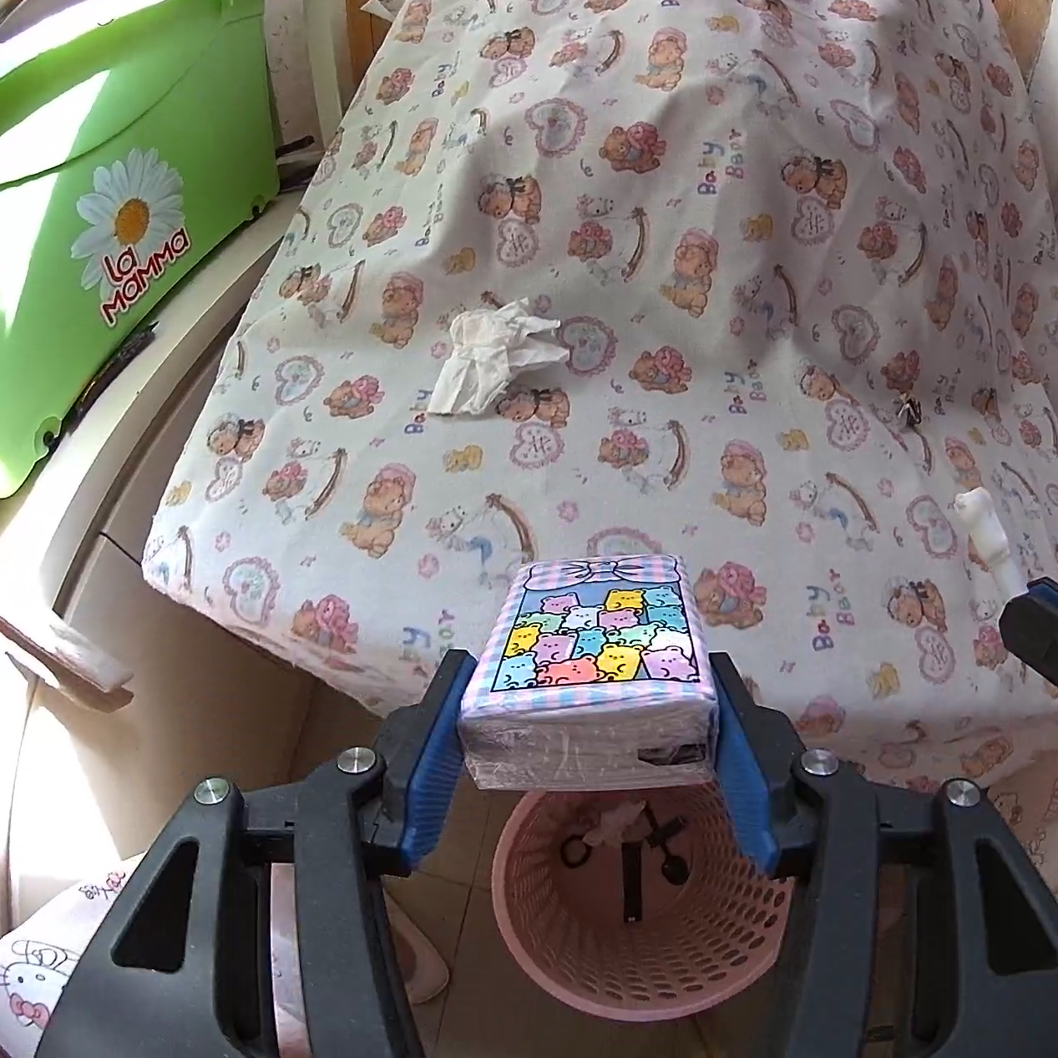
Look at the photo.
How wide should I open the fingers to get around the tissue pack @ column 593, row 690? Roughly is fine. Use a full sentence.
Answer:
The breadth of the tissue pack @ column 593, row 690 is about 5 cm.
Can you tell me which is farther away, the tissue pack @ column 593, row 690 or the pink basket @ column 709, row 935? Use a full sentence.
Answer:
Of the tissue pack @ column 593, row 690 and the pink basket @ column 709, row 935, the camera is farther from the pink basket.
What's the depth to the white tissue @ column 495, row 347? Roughly is fine. Use a full sentence.
Answer:
The depth at the white tissue @ column 495, row 347 is 25 cm.
